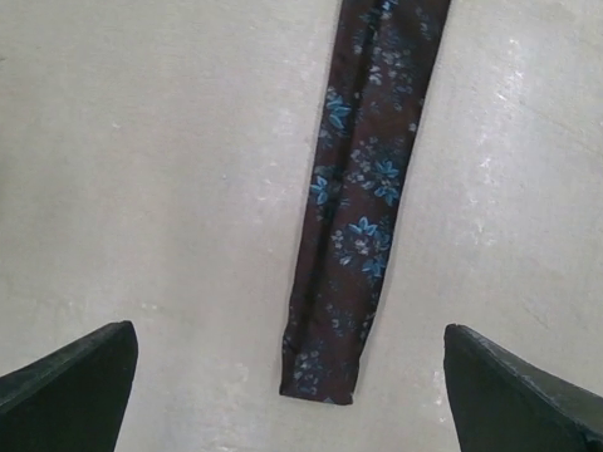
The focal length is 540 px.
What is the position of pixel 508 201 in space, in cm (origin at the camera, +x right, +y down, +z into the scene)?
(10.4, -1.2, 27.1)

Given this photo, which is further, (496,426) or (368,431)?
(368,431)

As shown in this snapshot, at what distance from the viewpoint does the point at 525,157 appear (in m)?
0.272

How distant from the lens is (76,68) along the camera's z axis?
0.266m

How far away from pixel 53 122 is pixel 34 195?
36mm

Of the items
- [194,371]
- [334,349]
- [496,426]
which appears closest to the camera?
[496,426]

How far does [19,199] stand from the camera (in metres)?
0.263

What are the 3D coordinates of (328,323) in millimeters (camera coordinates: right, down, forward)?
(12, 45, 246)

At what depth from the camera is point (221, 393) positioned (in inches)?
10.43

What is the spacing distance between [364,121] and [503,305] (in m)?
0.116

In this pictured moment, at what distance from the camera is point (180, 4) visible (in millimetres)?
268

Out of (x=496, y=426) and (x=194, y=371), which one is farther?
(x=194, y=371)

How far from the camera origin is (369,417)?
0.267 m

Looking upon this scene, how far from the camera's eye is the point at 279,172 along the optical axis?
268 mm

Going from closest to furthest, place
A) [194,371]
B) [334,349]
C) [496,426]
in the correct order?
[496,426]
[334,349]
[194,371]

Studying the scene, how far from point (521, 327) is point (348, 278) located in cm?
9.8

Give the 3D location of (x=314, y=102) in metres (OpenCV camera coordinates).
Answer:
(0.007, -0.060, 0.269)

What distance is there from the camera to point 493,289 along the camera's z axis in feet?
0.887

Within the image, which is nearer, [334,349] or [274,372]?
[334,349]

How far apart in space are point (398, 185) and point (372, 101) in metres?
0.041

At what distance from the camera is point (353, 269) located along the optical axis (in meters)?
0.247

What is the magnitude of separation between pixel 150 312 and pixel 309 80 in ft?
0.450

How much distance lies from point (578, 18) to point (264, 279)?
20.7 centimetres
